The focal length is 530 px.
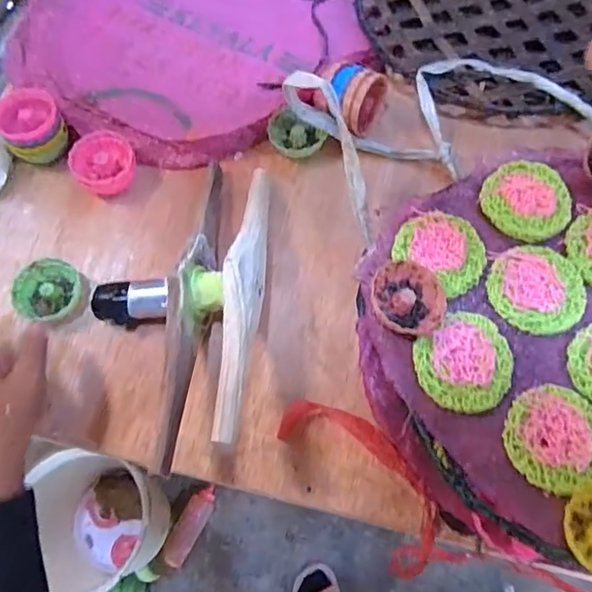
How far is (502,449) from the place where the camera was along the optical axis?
0.401 m

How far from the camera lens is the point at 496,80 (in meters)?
0.557

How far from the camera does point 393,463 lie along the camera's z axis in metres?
0.425

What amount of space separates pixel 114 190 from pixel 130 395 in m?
0.210

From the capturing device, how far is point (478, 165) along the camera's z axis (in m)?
0.497

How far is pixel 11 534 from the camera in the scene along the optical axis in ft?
1.336

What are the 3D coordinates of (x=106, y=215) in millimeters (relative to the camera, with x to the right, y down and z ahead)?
(-196, -83, 548)

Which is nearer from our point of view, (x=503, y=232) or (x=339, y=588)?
(x=503, y=232)

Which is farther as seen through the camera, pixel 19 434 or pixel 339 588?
pixel 339 588

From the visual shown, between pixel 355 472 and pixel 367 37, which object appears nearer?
pixel 355 472

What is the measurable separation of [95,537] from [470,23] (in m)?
1.090

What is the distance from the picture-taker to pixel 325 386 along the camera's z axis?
0.465 metres

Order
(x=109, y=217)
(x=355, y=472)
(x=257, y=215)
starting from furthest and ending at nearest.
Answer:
(x=109, y=217) → (x=257, y=215) → (x=355, y=472)

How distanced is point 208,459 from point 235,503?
0.912m

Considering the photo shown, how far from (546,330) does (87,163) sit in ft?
1.509

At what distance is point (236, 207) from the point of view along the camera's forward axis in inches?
21.71

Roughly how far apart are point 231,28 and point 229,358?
0.418 m

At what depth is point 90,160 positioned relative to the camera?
0.539 m

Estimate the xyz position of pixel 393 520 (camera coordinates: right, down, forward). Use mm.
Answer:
(77, 179, 423)

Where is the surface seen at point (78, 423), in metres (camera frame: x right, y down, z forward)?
(-0.192, 0.112, 0.467)

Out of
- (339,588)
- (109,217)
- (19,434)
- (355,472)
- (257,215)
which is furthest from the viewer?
(339,588)

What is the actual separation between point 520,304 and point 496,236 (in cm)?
7.0

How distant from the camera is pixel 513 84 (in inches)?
21.67
